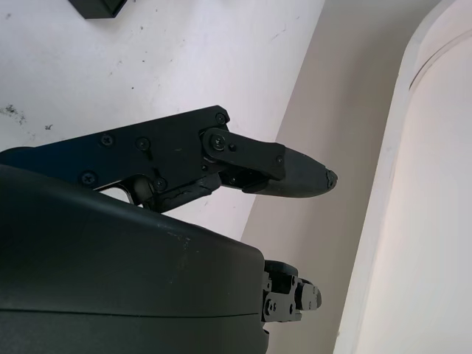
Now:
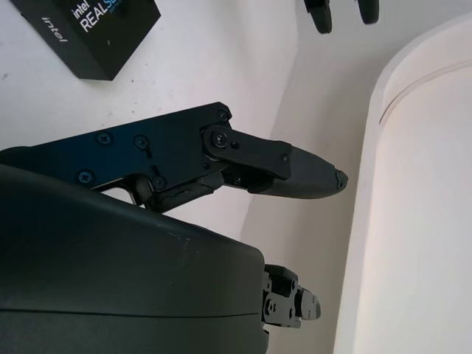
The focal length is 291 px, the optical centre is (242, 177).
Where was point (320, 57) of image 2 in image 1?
[350, 11]
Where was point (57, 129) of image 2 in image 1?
[65, 74]
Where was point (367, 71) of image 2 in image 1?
[402, 26]
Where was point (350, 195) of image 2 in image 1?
[373, 161]
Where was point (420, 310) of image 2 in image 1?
[437, 279]
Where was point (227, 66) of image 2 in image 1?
[245, 16]
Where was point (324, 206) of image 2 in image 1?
[345, 172]
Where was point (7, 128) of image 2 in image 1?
[14, 70]
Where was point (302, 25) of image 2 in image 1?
out of view
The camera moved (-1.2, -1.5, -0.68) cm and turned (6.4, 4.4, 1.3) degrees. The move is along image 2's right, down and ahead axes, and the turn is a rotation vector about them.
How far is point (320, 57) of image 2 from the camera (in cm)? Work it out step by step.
In image 1: (350, 11)
Lens distortion: small
With the camera's turn undone = (350, 11) rotated by (-6.4, -4.4, -1.3) degrees = (317, 53)
Disparity in y = 53 - 57 = -4 px, too small to triangulate
Estimated depth: about 121.1 cm
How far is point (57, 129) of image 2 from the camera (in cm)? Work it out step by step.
In image 1: (65, 74)
Lens distortion: small
With the camera's turn undone = (65, 74) rotated by (-6.4, -4.4, -1.3) degrees = (37, 109)
Disparity in x = 37 - 57 = -20 px
Pixels from centre = 37 - 242 = -205 px
Depth = (focal length * move right - pixels from centre * move ahead) / disparity = (291 * (-1.2) - (-205) * (-0.68)) / (-20) = (-349.2 - 139.4) / (-20) = -488.6 / (-20) = 24.4 cm
